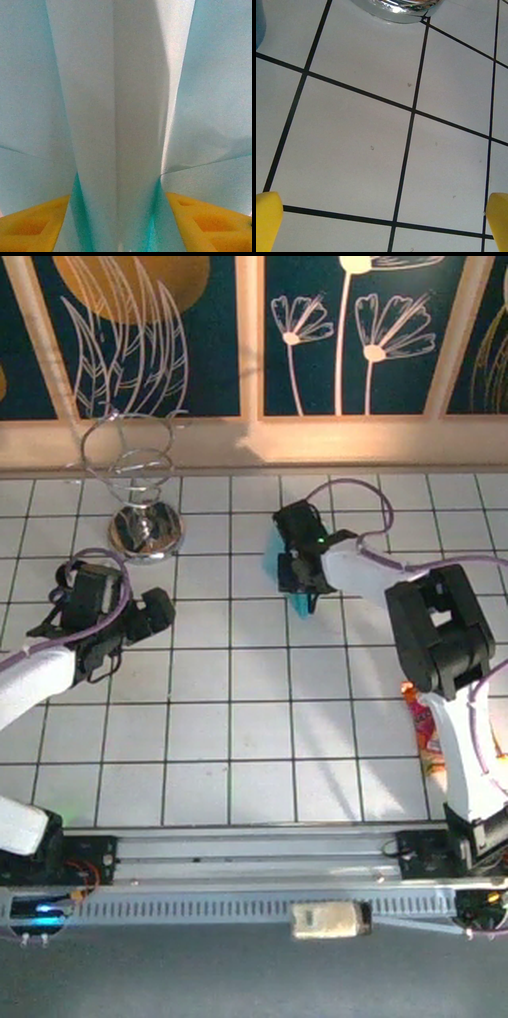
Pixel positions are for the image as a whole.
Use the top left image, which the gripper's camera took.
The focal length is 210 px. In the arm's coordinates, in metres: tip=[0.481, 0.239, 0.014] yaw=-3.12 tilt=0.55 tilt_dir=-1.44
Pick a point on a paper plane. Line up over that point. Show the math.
Paper plane: pixel (115, 94)
Where the gripper would land: (119, 204)
Gap right in the picture ~ 0.000 m
Gap up in the picture ~ 0.047 m
Picture right, in the arm's axes = (cos(yaw), sin(yaw)) = (cos(-3.12), sin(-3.12)) = (-1.000, -0.022)
Picture up, in the arm's axes = (-sin(yaw), cos(yaw)) = (0.022, -1.000)
Move = gap right * picture right + gap up * picture up = 0.000 * (-1.000, -0.022) + 0.047 * (0.022, -1.000) = (0.001, -0.047) m
New position = tip + move = (0.481, 0.239) + (0.001, -0.047) = (0.482, 0.192) m
Length of the move = sqrt(0.001**2 + (-0.047)**2) = 0.047 m
Already lined up (within 0.02 m)? 0.047 >= 0.02, so no
